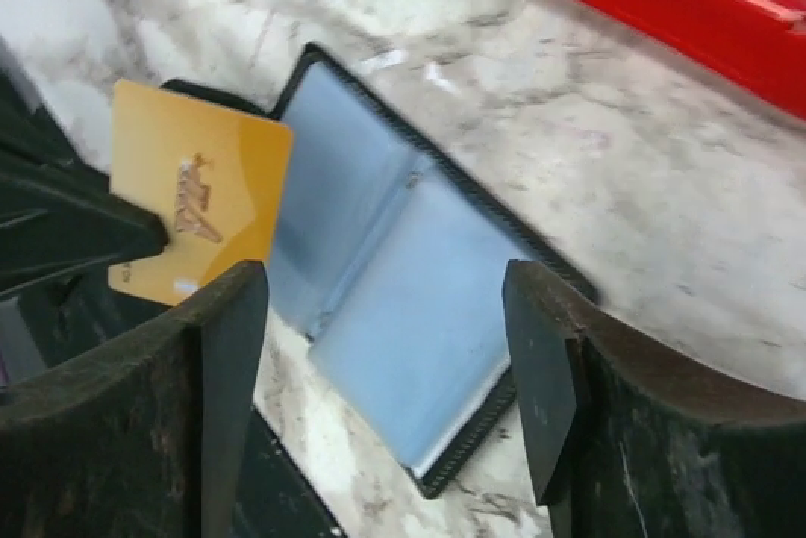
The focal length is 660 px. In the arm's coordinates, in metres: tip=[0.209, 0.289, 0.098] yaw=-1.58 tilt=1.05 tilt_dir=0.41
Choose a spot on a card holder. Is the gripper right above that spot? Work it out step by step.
Card holder: pixel (396, 240)
Where the gripper would land: (546, 254)
Offset right in the image ≈ -0.056 m
Offset up in the image ≈ 0.004 m
Image right, in the arm's axes = (cos(yaw), sin(yaw)) = (cos(-1.58), sin(-1.58)) = (-0.009, -1.000)
Image up, in the arm's axes = (-sin(yaw), cos(yaw)) = (1.000, -0.009)
Move = offset right × image right + offset up × image up = -0.056 × (-0.009, -1.000) + 0.004 × (1.000, -0.009) = (0.005, 0.056) m
Target = tip + move = (0.209, 0.289) + (0.005, 0.056) = (0.214, 0.345) m
Distance to move = √(0.005² + 0.056²) = 0.056 m
Lined up (within 0.02 m)? 0.056 ≥ 0.02, so no
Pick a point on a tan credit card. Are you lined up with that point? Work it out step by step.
Tan credit card: pixel (200, 153)
Where the gripper would land: (546, 254)
Offset right in the image ≈ -0.077 m
Offset up in the image ≈ 0.032 m
Image right, in the arm's axes = (cos(yaw), sin(yaw)) = (cos(-1.58), sin(-1.58)) = (-0.009, -1.000)
Image up, in the arm's axes = (-sin(yaw), cos(yaw)) = (1.000, -0.009)
Move = offset right × image right + offset up × image up = -0.077 × (-0.009, -1.000) + 0.032 × (1.000, -0.009) = (0.033, 0.077) m
Target = tip + move = (0.209, 0.289) + (0.033, 0.077) = (0.242, 0.366) m
Distance to move = √(0.033² + 0.077²) = 0.084 m
Lined up (within 0.02 m)? 0.084 ≥ 0.02, so no
